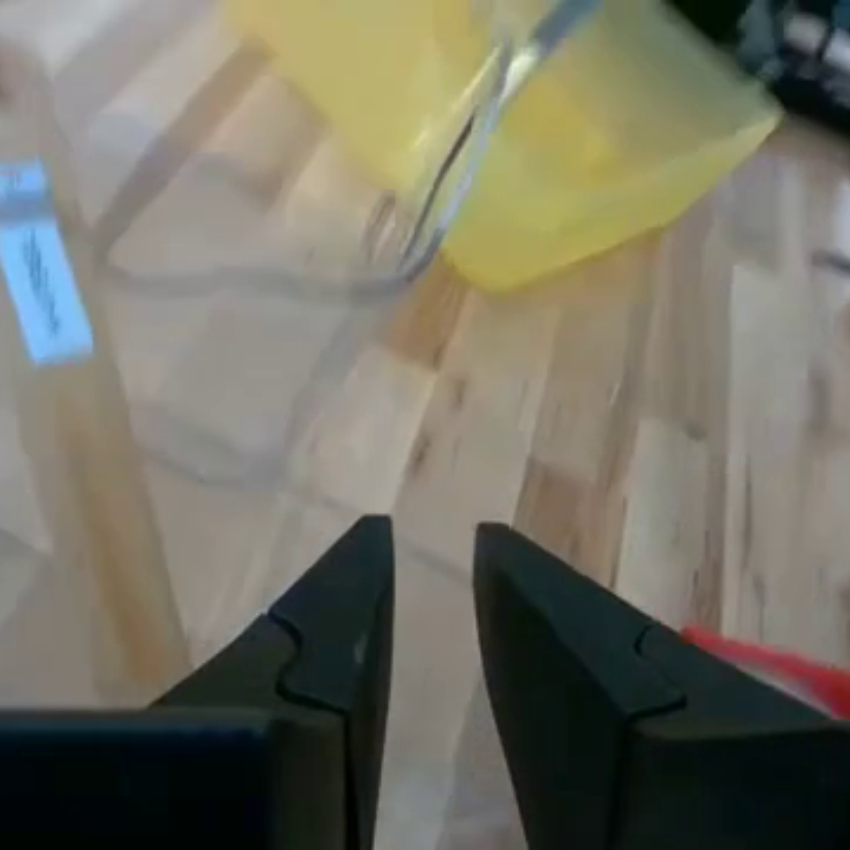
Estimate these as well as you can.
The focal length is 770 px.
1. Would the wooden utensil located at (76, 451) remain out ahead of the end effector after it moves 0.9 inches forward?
Yes
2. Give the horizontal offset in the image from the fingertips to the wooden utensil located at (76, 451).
2.7 inches left, approximately.
